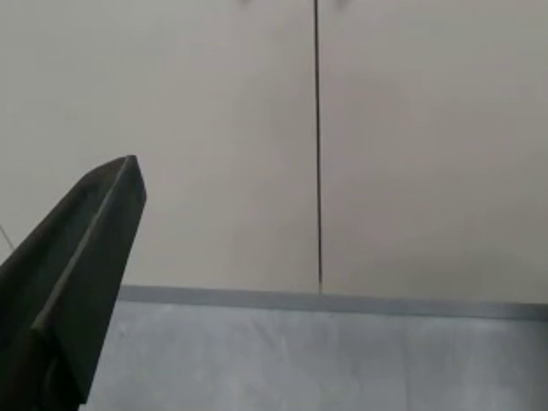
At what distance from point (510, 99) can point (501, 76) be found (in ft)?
0.095

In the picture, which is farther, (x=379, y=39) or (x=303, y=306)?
(x=303, y=306)

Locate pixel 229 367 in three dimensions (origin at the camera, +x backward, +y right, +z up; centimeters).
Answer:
(-84.9, -6.4, -23.7)

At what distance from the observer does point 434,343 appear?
84.6 cm

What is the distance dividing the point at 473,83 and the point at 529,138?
0.095 metres

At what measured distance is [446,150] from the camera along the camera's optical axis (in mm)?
595

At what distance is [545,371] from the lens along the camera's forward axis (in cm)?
79.8

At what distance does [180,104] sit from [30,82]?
0.490 feet

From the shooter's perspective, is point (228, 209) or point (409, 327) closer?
point (228, 209)

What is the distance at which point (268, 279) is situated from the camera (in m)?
0.782

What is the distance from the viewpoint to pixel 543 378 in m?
0.790

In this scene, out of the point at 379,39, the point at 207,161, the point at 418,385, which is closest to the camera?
the point at 379,39

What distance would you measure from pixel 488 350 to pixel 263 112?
1.682 feet

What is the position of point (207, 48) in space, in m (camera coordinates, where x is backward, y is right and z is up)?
(-0.538, -0.062, 0.147)

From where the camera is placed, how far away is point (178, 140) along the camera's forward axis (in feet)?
2.038

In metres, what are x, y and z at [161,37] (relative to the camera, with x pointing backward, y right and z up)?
(-0.535, -0.104, 0.155)

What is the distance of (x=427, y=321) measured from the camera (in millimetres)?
874

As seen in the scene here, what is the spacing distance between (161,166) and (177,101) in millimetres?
95

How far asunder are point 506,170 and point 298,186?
0.753 feet

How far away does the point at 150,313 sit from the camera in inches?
36.38

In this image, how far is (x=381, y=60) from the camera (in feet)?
1.727

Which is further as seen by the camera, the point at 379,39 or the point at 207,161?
the point at 207,161

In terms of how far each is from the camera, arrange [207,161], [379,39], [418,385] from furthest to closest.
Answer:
[418,385]
[207,161]
[379,39]
